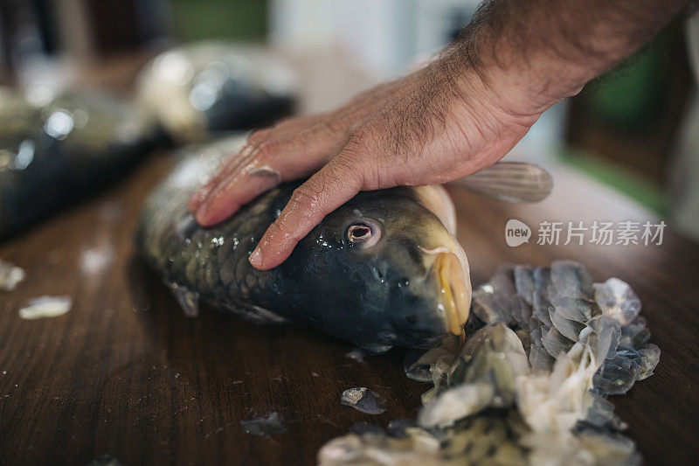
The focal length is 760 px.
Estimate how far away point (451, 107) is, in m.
0.355
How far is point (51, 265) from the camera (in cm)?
50.8
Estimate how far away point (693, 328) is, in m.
0.388
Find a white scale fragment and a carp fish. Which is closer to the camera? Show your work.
White scale fragment: at (45, 308), depth ~ 45.1 cm
Carp fish: at (326, 270), depth ~ 35.2 cm
Compare the depths: 35.2 < 45.1
Closer: carp fish
